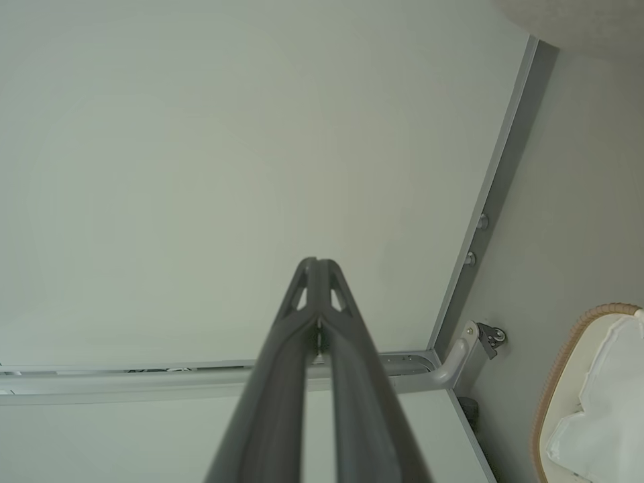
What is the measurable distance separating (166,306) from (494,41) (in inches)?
32.13

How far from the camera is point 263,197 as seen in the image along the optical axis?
63.5 centimetres

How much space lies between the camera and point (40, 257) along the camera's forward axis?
0.623 m

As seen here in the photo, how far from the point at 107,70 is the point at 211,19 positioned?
17.8 centimetres

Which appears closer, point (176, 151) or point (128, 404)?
point (176, 151)

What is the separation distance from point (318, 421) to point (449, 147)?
2.087 ft

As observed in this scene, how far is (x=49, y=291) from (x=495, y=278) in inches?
38.76

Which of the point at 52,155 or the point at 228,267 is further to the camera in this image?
the point at 228,267

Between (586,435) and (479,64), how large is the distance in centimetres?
56.5

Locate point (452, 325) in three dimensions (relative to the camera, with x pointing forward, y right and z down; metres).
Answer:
(0.936, 0.366, 0.235)

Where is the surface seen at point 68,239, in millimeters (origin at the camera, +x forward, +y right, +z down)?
(613, -496, -3)

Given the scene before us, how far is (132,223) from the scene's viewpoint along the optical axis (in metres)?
0.617

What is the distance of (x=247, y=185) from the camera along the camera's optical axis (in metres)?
0.617

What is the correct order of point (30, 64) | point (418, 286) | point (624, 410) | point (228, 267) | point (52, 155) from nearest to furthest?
point (624, 410)
point (30, 64)
point (52, 155)
point (228, 267)
point (418, 286)

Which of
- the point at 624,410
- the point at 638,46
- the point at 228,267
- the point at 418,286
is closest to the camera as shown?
the point at 638,46

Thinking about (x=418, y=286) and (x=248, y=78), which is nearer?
(x=248, y=78)

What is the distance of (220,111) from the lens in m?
0.542

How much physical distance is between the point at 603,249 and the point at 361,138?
0.418 metres

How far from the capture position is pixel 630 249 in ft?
1.529

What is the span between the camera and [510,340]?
719 millimetres

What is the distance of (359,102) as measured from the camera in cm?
56.5

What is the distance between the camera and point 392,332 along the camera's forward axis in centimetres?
88.9

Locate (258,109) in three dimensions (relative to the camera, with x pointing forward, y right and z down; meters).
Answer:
(0.550, -0.107, -0.224)
